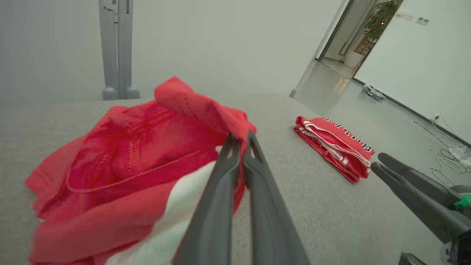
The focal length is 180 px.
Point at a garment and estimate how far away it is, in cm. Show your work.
Position in the image: (344, 150)
Edge pixels: (310, 119), (369, 172)
Size in pixels = √((369 − 310)² + (172 − 119)²) = 79 px
True size ≈ 17.8 cm
Distance from the camera = focal length × true size / size in pixels = 180 × 17.8 / 79 = 40.6 cm
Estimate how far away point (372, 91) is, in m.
2.948
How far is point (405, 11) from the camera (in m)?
2.759
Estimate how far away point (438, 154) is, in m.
1.802
